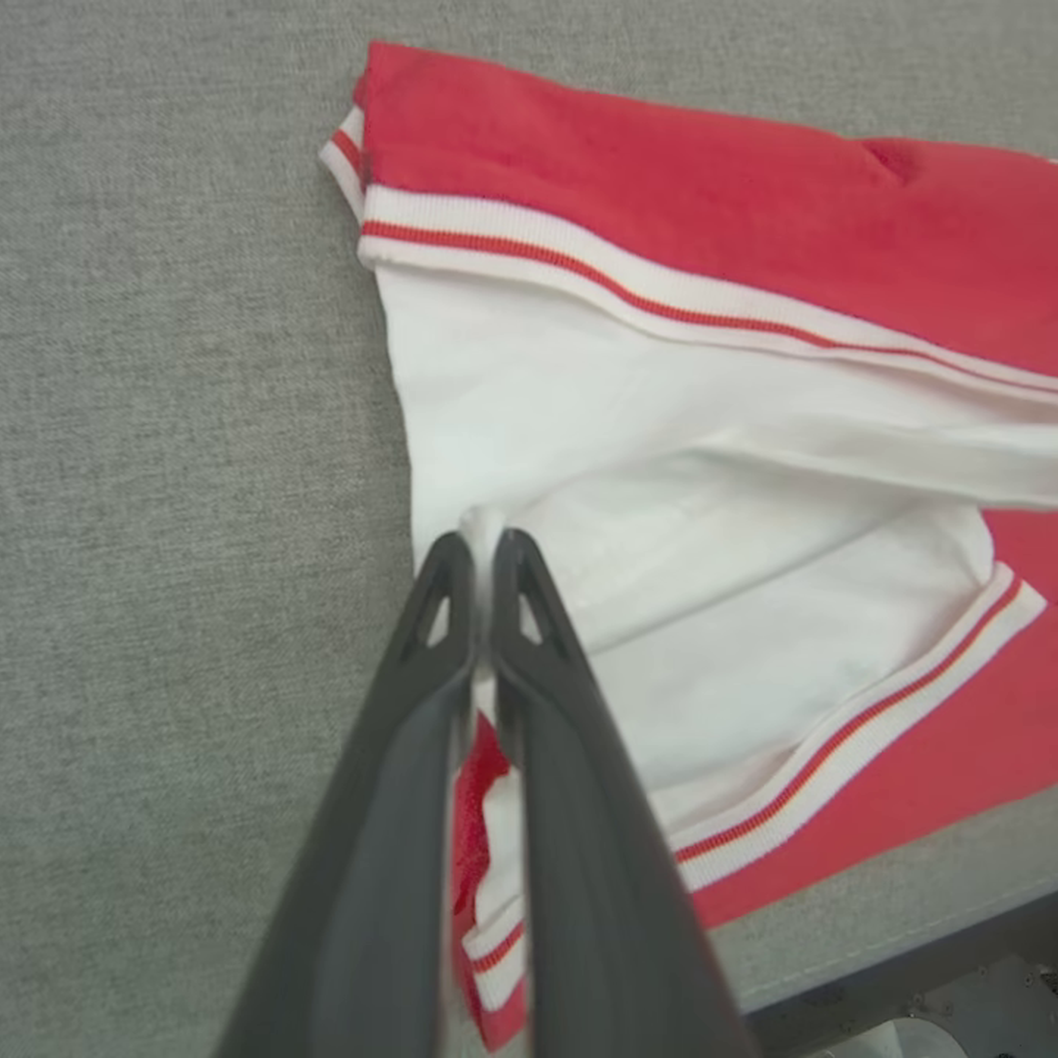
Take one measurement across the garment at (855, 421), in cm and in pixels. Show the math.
Real size ≈ 19.6 cm
Edge pixels: (793, 886), (894, 140)
Size in pixels = √((894 - 793)² + (886 - 140)²) = 753 px
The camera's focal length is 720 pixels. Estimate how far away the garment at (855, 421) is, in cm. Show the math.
Depth = focal length × real size / size in pixels = 720 × 19.6 / 753 = 18.7 cm
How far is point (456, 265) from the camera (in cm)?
16.1
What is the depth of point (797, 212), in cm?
18.0
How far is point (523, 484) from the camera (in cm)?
16.0
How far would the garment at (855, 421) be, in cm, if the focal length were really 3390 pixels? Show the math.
Depth = focal length × real size / size in pixels = 3390 × 19.6 / 753 = 88.2 cm
